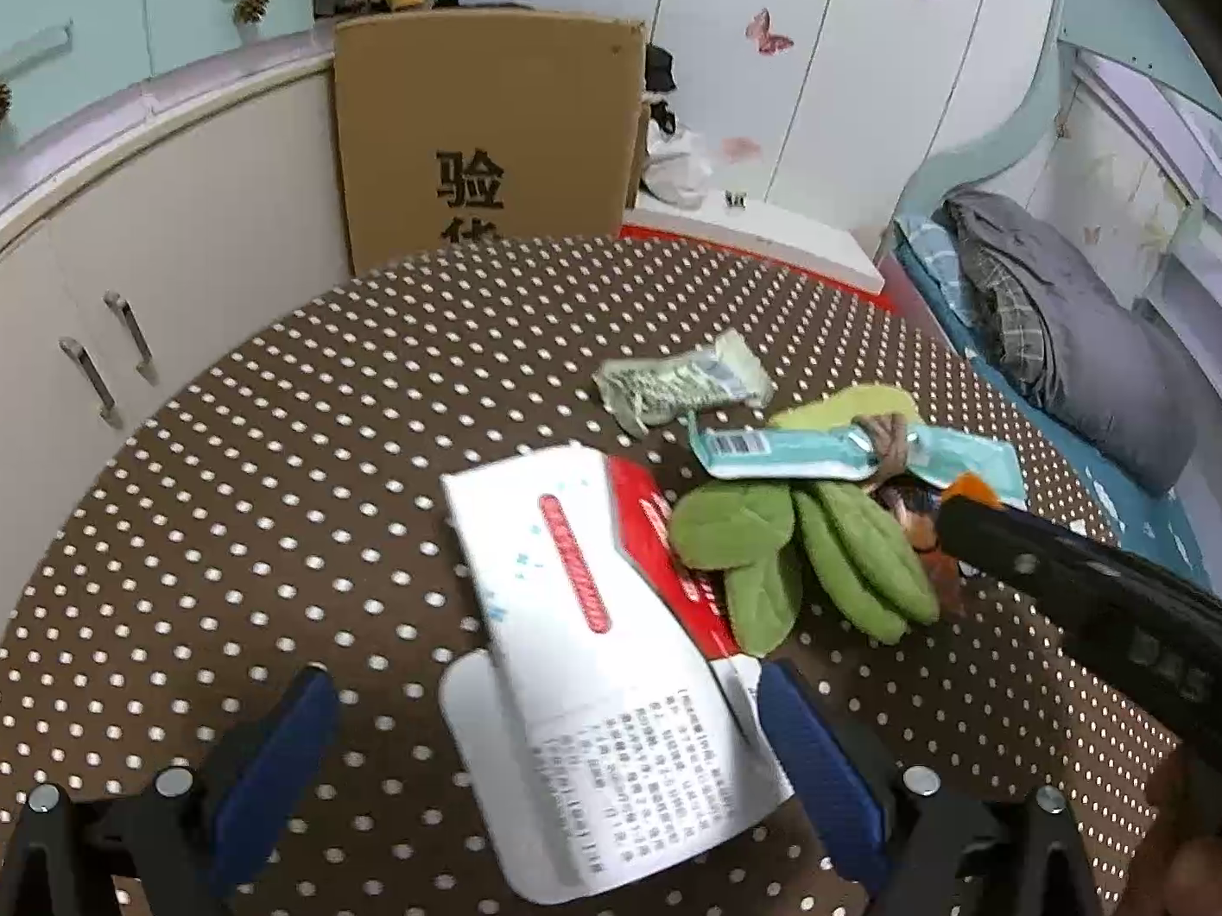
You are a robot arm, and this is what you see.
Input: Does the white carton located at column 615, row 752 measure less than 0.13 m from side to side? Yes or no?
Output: Yes
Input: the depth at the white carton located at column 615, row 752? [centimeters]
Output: 10.6 cm
